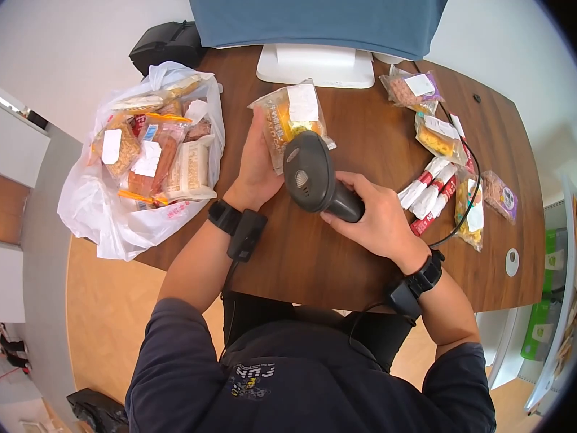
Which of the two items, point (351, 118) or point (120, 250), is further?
point (351, 118)

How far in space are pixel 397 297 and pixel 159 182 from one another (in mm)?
386

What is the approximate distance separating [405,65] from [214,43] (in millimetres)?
440

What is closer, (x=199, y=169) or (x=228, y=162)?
(x=199, y=169)

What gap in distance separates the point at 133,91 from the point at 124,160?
25.3 cm

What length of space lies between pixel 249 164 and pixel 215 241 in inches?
4.50

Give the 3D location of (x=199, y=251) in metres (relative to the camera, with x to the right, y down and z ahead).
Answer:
(-0.122, 0.049, 0.286)

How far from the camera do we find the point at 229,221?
11.74 inches

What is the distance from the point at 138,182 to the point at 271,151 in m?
0.225

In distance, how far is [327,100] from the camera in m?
0.394

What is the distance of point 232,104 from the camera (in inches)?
16.14

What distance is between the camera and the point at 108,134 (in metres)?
0.256

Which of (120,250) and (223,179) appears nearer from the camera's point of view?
(120,250)

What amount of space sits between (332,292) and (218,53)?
606mm

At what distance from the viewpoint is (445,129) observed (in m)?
0.311

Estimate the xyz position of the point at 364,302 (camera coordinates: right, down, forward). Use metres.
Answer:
(0.120, 0.134, 0.316)

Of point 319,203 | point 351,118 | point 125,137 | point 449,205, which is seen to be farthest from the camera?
point 351,118

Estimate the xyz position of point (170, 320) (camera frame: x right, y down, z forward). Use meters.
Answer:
(-0.151, 0.138, 0.238)

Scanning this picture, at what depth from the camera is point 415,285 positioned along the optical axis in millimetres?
254

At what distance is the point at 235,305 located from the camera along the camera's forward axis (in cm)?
47.2

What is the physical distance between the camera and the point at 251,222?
279 mm

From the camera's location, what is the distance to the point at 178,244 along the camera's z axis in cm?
35.5

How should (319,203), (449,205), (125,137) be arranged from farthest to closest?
(449,205)
(125,137)
(319,203)
